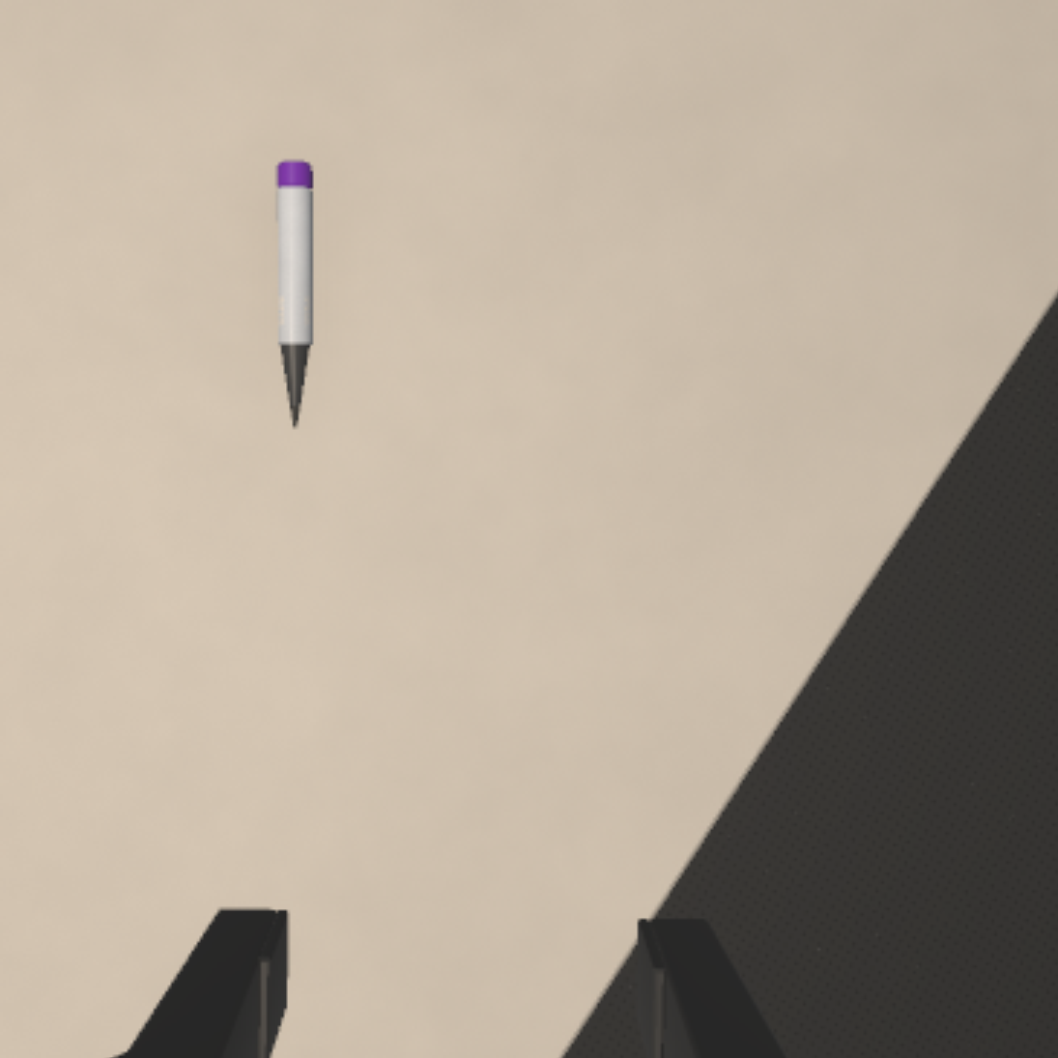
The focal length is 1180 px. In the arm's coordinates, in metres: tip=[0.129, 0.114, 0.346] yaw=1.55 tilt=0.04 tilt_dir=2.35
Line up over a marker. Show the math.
Marker: at (294, 273)
Where the gripper would land: (448, 618)
Error right in the image ≈ -0.063 m
Error up in the image ≈ 0.133 m
Image right, in the arm's axes = (cos(yaw), sin(yaw)) = (cos(1.55), sin(1.55)) = (0.021, 1.000)
Image up, in the arm's axes = (-sin(yaw), cos(yaw)) = (-1.000, 0.021)
Move = error right × image right + error up × image up = -0.063 × (0.021, 1.000) + 0.133 × (-1.000, 0.021) = (-0.134, -0.060) m
Target = tip + move = (0.129, 0.114) + (-0.134, -0.060) = (-0.005, 0.054) m
Distance to move = √((-0.134)² + (-0.060)²) = 0.147 m
Lined up already (within 0.02 m)? 0.147 ≥ 0.02, so no
